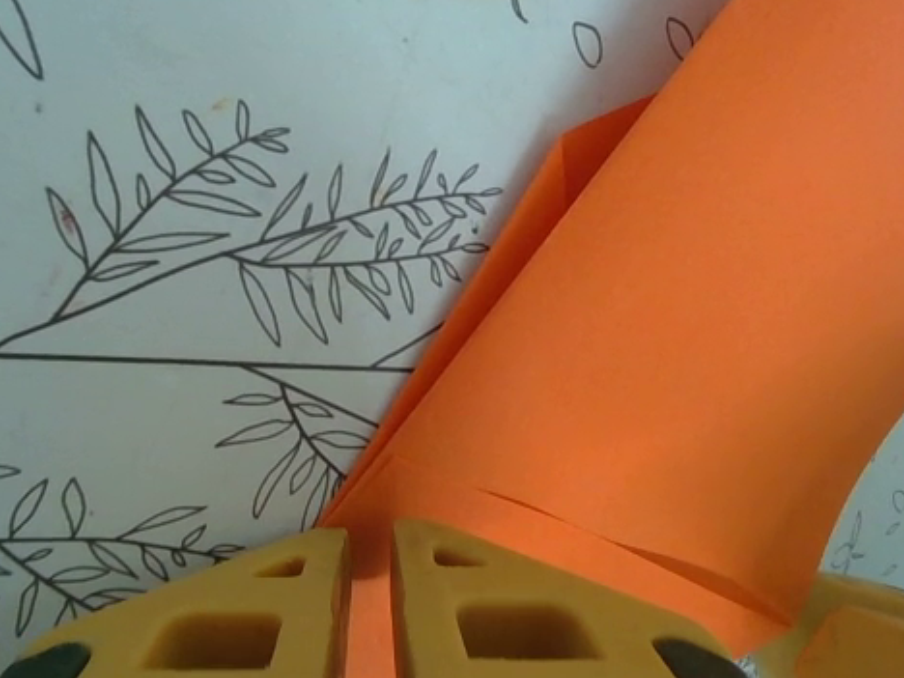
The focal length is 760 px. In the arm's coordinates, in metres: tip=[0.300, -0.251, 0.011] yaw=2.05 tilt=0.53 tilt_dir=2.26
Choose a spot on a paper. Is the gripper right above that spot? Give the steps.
Paper: at (709, 315)
Where the gripper would land: (367, 558)
Offset right in the picture ~ 0.054 m
Offset up in the picture ~ 0.023 m
Picture right, in the arm's axes = (cos(yaw), sin(yaw)) = (cos(2.05), sin(2.05)) = (-0.461, 0.887)
Picture up, in the arm's axes = (-sin(yaw), cos(yaw)) = (-0.887, -0.461)
Move = offset right * picture right + offset up * picture up = 0.054 * (-0.461, 0.887) + 0.023 * (-0.887, -0.461) = (-0.045, 0.037) m
Goal = tip + move = (0.300, -0.251) + (-0.045, 0.037) = (0.255, -0.214) m
Length of the move = sqrt((-0.045)**2 + 0.037**2) = 0.058 m
Lined up (within 0.02 m)? 0.058 >= 0.02, so no
